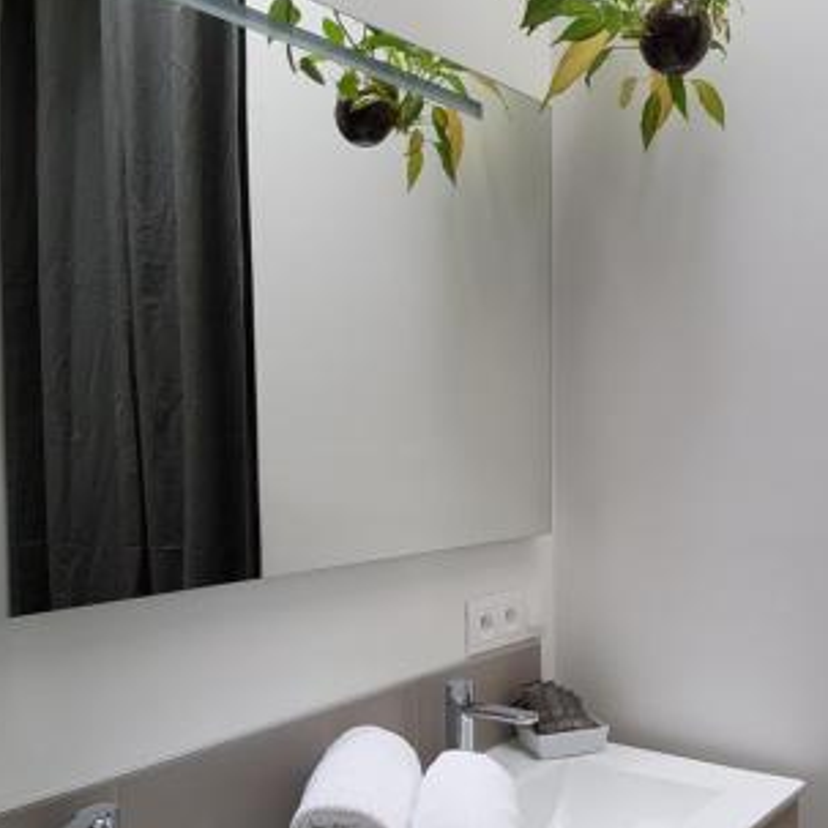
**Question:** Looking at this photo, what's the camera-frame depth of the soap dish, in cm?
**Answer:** Roughly 188 centimetres

